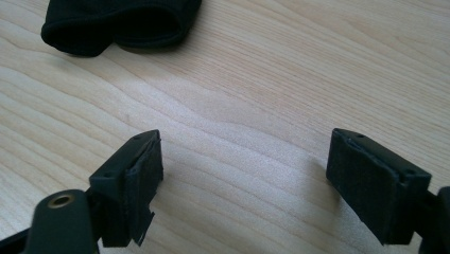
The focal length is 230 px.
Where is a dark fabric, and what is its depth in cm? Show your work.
Pixel: (86, 23)
Edges: (42, 28), (189, 28)
Apparent span = 189 - 42 = 147 px
Physical span ≈ 7.9 cm
Depth = focal length × physical span / apparent span = 230 × 7.9 / 147 = 12.4 cm
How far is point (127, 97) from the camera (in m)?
0.13
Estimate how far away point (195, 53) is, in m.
0.14
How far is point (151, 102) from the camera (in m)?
0.12
